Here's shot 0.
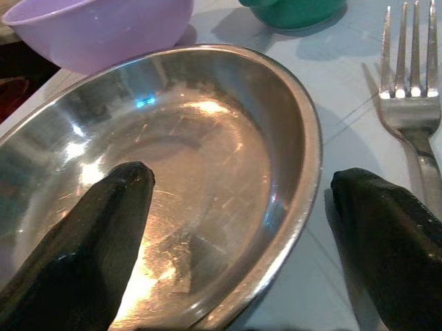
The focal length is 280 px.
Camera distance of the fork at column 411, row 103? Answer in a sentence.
It's 11.6 cm away.
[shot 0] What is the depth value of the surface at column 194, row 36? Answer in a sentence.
It's roughly 24.0 cm from the lens.
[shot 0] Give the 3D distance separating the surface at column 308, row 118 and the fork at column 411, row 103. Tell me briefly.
~5.4 cm
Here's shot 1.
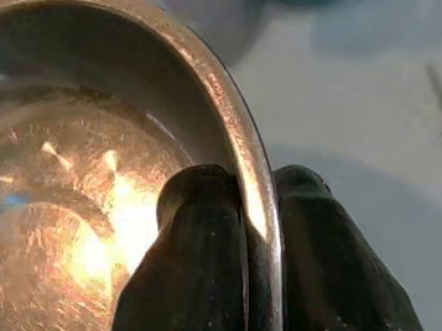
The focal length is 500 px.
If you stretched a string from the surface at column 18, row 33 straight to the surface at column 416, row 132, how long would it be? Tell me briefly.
11.5 cm or so.
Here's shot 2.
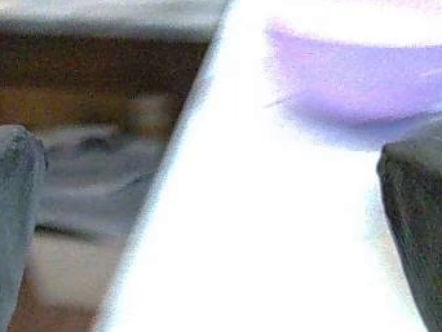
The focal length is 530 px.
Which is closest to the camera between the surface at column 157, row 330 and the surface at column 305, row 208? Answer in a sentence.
The surface at column 157, row 330 is nearer the lens.
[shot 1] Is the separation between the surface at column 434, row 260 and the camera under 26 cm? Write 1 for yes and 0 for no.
1
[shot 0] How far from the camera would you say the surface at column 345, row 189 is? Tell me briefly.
Depth: 9.2 cm.
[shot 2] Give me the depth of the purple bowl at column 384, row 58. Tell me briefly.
Approximately 24.9 cm.
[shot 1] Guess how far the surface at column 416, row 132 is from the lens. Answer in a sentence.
Its depth is about 14.7 cm.
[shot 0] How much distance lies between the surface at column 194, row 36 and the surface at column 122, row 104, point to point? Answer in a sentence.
The distance is about 10.3 cm.
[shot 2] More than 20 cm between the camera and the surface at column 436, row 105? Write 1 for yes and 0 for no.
1
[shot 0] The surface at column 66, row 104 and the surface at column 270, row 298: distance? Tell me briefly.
15.8 cm
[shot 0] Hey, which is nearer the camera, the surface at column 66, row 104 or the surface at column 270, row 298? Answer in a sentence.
It's the surface at column 270, row 298.
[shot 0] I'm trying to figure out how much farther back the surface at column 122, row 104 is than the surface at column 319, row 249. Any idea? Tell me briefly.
Just about 8.3 cm.
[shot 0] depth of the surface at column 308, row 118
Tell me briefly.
Estimated at 9.6 cm.
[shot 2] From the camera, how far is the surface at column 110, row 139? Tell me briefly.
Around 107.5 cm.
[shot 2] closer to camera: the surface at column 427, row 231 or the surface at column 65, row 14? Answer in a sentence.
The surface at column 427, row 231 is the nearer one.
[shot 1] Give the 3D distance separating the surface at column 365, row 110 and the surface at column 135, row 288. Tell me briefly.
Estimated: 11.2 cm.
